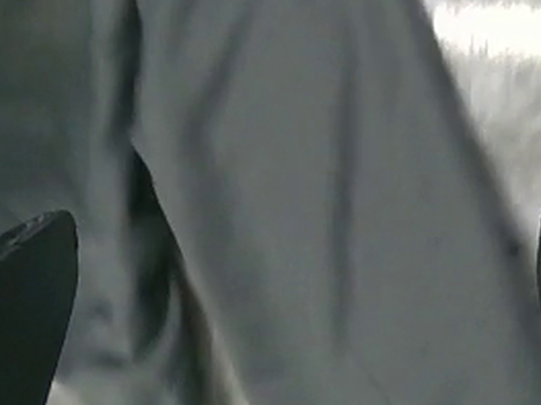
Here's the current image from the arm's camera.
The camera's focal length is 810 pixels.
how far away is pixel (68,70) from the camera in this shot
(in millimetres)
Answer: 391 millimetres
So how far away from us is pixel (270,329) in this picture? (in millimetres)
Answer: 328 millimetres
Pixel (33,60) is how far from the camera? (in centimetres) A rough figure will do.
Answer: 41 centimetres
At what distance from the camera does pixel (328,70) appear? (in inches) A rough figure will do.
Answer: 12 inches
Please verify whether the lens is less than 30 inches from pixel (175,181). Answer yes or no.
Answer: Yes
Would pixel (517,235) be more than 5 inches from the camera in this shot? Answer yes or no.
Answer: Yes
